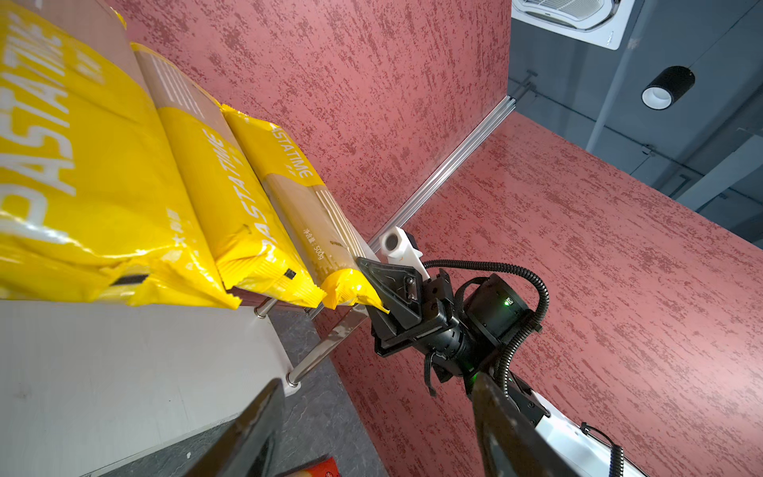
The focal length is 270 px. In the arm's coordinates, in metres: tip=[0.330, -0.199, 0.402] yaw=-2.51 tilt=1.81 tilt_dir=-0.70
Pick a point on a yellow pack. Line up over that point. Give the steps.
Yellow pack: at (101, 235)
Where the gripper would land: (326, 441)
Offset right in the image ≈ -0.096 m
Offset up in the image ≈ -0.004 m
Image right, in the arm's axes = (cos(yaw), sin(yaw)) = (cos(-2.51), sin(-2.51)) = (-0.807, -0.590)
Image up, in the arm's axes = (-sin(yaw), cos(yaw)) = (0.590, -0.807)
Move = offset right · image right + offset up · image up = -0.096 · (-0.807, -0.590) + (-0.004) · (0.590, -0.807) = (0.075, 0.060) m
Target = tip + move = (0.330, -0.199) + (0.075, 0.060) = (0.405, -0.139) m
Length of the move = √(0.075² + 0.060²) = 0.096 m
Lined up before moving (within 0.02 m)? 0.096 ≥ 0.02, so no
